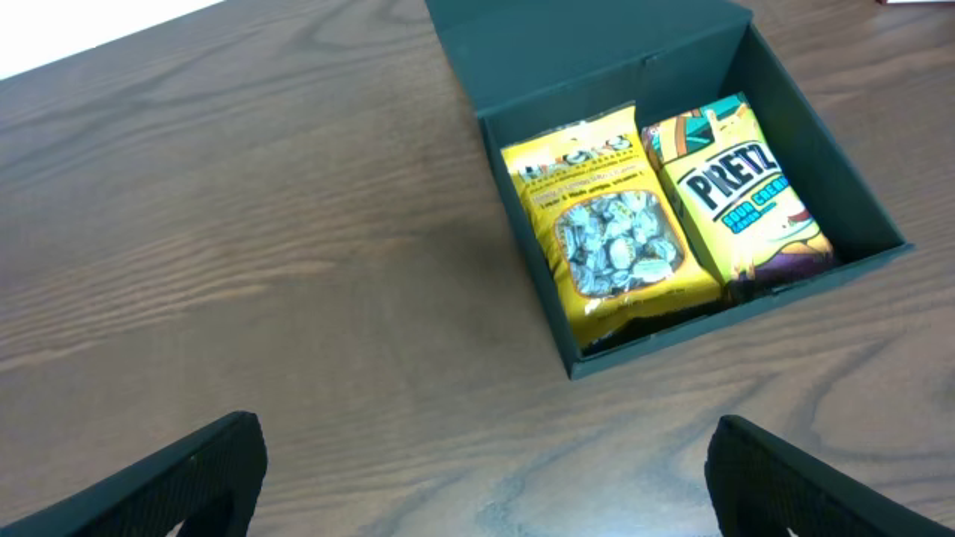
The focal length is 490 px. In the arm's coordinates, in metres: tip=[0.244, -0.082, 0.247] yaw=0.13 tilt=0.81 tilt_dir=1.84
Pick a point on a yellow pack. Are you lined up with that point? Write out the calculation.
Yellow pack: at (628, 273)
Spot straight below the gripper: (530, 444)
Offset right in the image ≈ 0.072 m
Offset up in the image ≈ 0.112 m
Image right, in the arm's axes = (cos(yaw), sin(yaw)) = (cos(0.13), sin(0.13)) = (0.992, 0.130)
Image up, in the arm's axes = (-sin(yaw), cos(yaw)) = (-0.130, 0.992)
Move = offset right · image right + offset up · image up = 0.072 · (0.992, 0.130) + 0.112 · (-0.130, 0.992) = (0.057, 0.120) m
Target = tip + move = (0.244, -0.082) + (0.057, 0.120) = (0.301, 0.038) m
Distance to move = √(0.057² + 0.120²) = 0.133 m
Lined up (within 0.02 m)? 0.133 ≥ 0.02, so no
